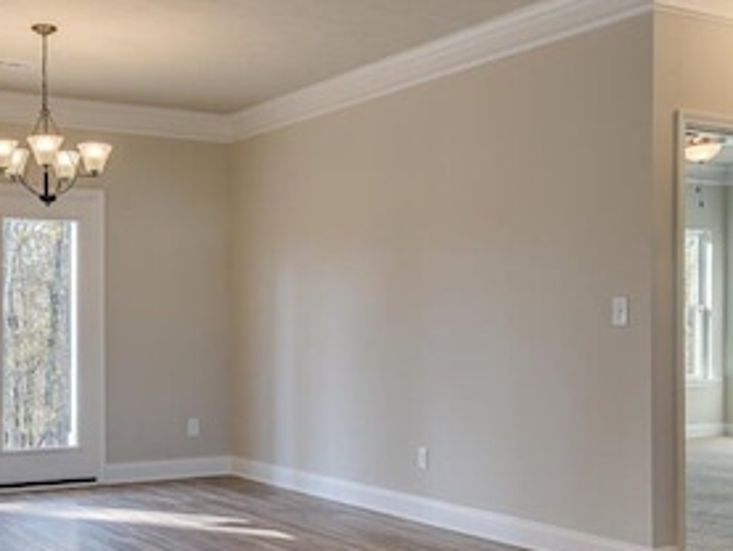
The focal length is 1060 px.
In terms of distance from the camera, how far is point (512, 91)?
5.92 metres

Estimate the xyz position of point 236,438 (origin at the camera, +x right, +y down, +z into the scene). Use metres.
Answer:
(-1.04, 1.31, 8.38)

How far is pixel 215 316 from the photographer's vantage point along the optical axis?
27.7 ft

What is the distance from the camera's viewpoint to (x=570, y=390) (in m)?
5.52

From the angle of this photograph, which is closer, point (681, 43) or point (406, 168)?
point (681, 43)

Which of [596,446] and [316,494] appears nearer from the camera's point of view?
[596,446]

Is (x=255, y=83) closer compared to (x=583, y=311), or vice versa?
(x=583, y=311)

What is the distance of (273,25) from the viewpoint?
5849 millimetres

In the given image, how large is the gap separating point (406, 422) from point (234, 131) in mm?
3094

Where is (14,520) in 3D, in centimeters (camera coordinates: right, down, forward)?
(-216, 151, 627)

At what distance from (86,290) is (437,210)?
115 inches

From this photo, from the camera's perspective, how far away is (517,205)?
5869 mm

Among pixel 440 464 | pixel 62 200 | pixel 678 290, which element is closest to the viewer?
pixel 678 290

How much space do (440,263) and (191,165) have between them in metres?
2.81

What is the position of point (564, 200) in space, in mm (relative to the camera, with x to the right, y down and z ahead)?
(1007, -381, 5591)

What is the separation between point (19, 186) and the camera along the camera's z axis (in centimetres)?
751

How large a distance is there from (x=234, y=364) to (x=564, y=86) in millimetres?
3886

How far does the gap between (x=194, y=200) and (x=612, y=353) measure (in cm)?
410

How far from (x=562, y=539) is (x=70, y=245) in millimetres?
4274

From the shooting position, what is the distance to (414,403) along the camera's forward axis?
258 inches

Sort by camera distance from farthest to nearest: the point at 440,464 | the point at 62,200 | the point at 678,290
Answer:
the point at 62,200, the point at 440,464, the point at 678,290

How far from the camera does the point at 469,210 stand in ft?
20.3

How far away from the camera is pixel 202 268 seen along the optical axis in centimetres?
838
